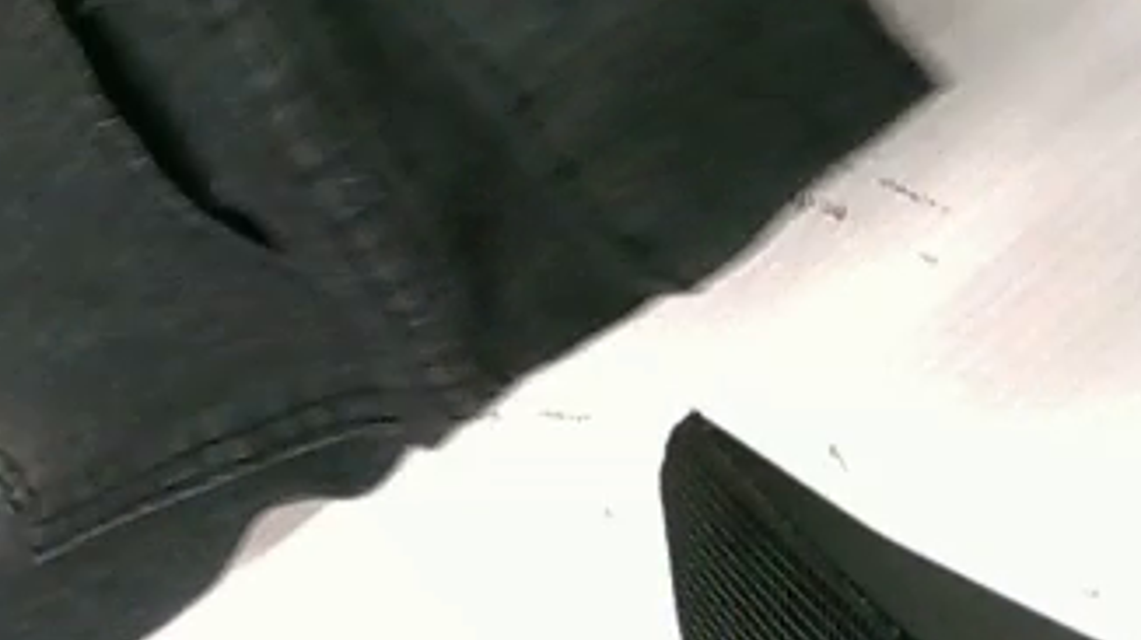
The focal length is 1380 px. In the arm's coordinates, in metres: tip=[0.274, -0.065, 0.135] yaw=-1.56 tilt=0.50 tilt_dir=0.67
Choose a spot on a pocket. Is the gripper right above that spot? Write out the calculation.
Pocket: pixel (22, 264)
Where the gripper would land: (512, 139)
Error right in the image: about -0.095 m
Error up in the image: about -0.039 m
Image right, in the arm's axes = (cos(yaw), sin(yaw)) = (cos(-1.56), sin(-1.56)) = (0.011, -1.000)
Image up, in the arm's axes = (-sin(yaw), cos(yaw)) = (1.000, 0.011)
Move = error right * image right + error up * image up = -0.095 * (0.011, -1.000) + (-0.039) * (1.000, 0.011) = (-0.040, 0.095) m
New position = tip + move = (0.274, -0.065) + (-0.040, 0.095) = (0.234, 0.030) m
Distance to move = sqrt((-0.040)^2 + 0.095^2) = 0.103 m
Lined up (within 0.02 m)? 0.103 >= 0.02, so no
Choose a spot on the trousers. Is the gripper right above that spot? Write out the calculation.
Trousers: pixel (232, 15)
Where the gripper would land: (512, 139)
Error right in the image: about -0.047 m
Error up in the image: about 0.017 m
Image right, in the arm's axes = (cos(yaw), sin(yaw)) = (cos(-1.56), sin(-1.56)) = (0.011, -1.000)
Image up, in the arm's axes = (-sin(yaw), cos(yaw)) = (1.000, 0.011)
Move = error right * image right + error up * image up = -0.047 * (0.011, -1.000) + 0.017 * (1.000, 0.011) = (0.016, 0.047) m
New position = tip + move = (0.274, -0.065) + (0.016, 0.047) = (0.290, -0.018) m
Distance to move = sqrt(0.016^2 + 0.047^2) = 0.050 m
Lined up (within 0.02 m)? 0.050 >= 0.02, so no
